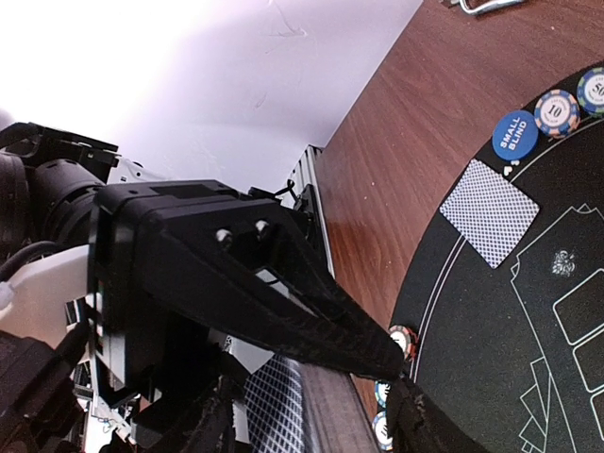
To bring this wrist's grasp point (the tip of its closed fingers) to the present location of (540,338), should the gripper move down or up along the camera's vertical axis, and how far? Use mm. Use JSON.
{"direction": "down", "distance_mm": 25}

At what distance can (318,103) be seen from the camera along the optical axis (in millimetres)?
616

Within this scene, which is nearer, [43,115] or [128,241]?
[128,241]

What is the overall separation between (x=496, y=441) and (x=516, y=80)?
12.22 inches

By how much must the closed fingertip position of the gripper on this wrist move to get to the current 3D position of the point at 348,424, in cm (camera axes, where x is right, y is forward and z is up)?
(0.8, -2.9, 0.9)

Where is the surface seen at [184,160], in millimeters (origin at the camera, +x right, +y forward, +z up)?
(-280, 690, 145)

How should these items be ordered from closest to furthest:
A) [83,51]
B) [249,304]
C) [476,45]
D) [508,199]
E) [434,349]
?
[249,304]
[508,199]
[434,349]
[476,45]
[83,51]

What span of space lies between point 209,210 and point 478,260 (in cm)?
23.4

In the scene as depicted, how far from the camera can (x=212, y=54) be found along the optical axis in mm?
521

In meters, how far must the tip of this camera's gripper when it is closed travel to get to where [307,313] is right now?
0.032

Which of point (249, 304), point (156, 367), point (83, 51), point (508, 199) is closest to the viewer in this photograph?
point (249, 304)

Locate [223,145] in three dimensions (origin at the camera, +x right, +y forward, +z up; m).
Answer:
(-0.183, 0.674, 0.172)

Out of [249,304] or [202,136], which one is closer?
[249,304]

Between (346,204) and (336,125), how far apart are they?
9.85 inches

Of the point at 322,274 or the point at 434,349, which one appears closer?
the point at 322,274

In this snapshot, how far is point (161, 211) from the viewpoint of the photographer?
0.260 feet

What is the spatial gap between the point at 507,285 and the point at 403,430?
184 mm

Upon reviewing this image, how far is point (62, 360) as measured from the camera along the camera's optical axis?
62 mm

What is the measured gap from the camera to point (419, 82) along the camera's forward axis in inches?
15.05

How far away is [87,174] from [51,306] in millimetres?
100

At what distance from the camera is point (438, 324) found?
0.263 metres

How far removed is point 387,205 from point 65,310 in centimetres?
35.6

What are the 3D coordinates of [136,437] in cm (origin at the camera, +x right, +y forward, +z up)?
(-6.9, 9.7, -8.7)

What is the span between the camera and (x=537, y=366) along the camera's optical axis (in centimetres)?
16.7

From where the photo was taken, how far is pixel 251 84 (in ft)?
1.888

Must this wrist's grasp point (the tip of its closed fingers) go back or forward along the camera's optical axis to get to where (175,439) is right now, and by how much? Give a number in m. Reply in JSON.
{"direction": "back", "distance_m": 0.035}

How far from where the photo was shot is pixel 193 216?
83 millimetres
